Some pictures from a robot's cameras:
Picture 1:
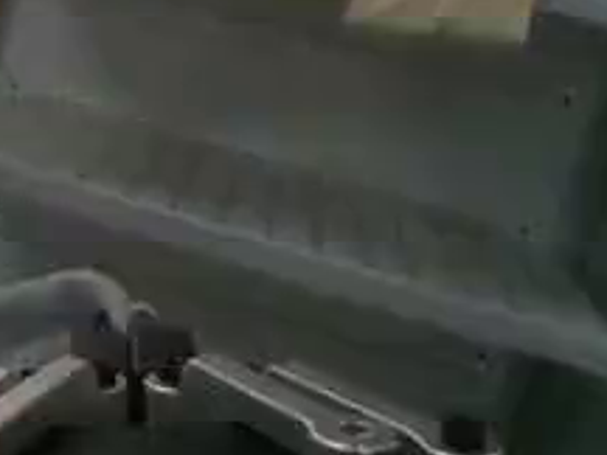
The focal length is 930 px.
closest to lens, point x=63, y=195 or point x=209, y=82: Point x=63, y=195
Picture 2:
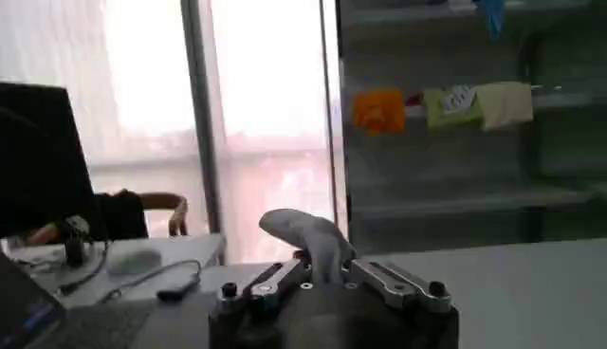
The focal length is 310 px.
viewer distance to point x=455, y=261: 0.57 metres
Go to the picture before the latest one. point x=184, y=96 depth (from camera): 1.39 metres
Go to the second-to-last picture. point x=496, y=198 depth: 1.42 metres
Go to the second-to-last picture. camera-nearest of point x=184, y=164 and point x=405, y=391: Point x=184, y=164
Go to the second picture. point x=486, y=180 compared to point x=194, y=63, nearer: Point x=486, y=180
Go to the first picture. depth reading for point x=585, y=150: 1.40 metres
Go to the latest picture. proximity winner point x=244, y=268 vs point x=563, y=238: Point x=244, y=268
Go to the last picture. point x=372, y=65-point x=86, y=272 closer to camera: Point x=86, y=272
